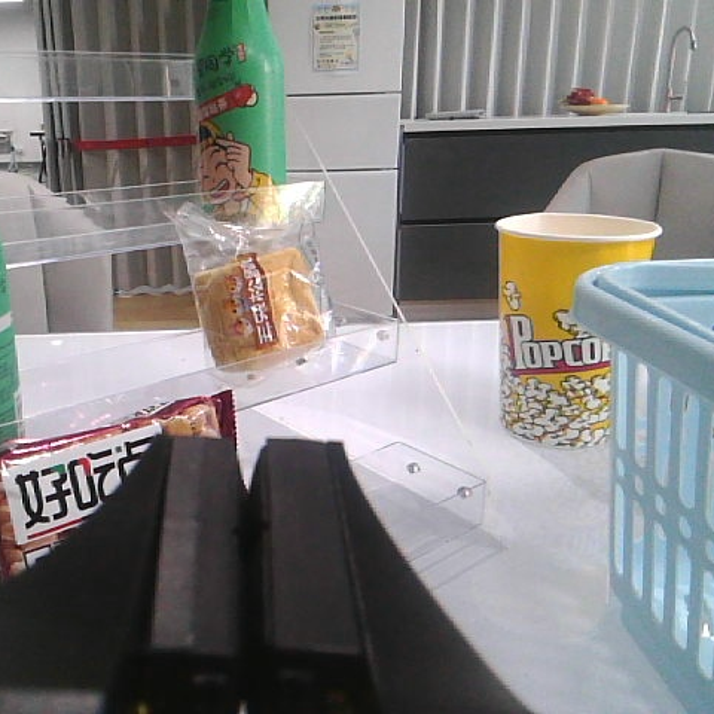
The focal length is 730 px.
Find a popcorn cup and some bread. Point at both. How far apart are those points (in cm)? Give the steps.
Popcorn cup: at (568, 342), depth: about 56.7 cm
Bread: at (256, 305), depth: about 46.7 cm
Difference across the image: about 24.3 cm
Depth difference = 56.7 - 46.7 = 10.0 cm
Straight-line distance = sqrt(difference across the image^2 + depth difference^2) = sqrt(24.3^2 + 10.0^2) = 26.3 cm
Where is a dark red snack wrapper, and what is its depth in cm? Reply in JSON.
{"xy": [85, 476], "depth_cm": 34.2}
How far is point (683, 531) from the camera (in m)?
0.329
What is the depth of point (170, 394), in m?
0.403
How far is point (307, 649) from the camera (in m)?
0.070
